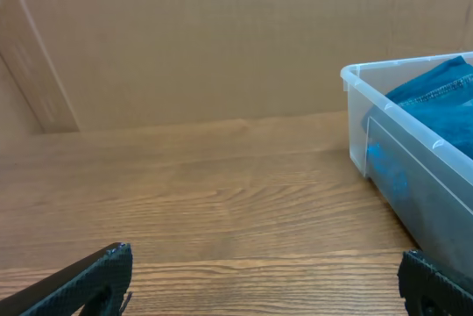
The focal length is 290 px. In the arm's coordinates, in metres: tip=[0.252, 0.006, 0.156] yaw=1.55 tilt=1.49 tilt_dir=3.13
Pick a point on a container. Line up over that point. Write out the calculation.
Container: pixel (472, 222)
Going straight down, the gripper lands: below the image
Error right in the image ≈ 0.138 m
Error up in the image ≈ 0.081 m
Image right, in the arm's axes = (cos(yaw), sin(yaw)) = (cos(1.55), sin(1.55)) = (0.021, 1.000)
Image up, in the arm's axes = (-sin(yaw), cos(yaw)) = (-1.000, 0.021)
Move = error right × image right + error up × image up = 0.138 × (0.021, 1.000) + 0.081 × (-1.000, 0.021) = (-0.078, 0.140) m
Target = tip + move = (0.252, 0.006) + (-0.078, 0.140) = (0.174, 0.146) m
Length of the move = √((-0.078)² + 0.140²) = 0.160 m
Lined up before moving (within 0.02 m)? 0.160 ≥ 0.02, so no
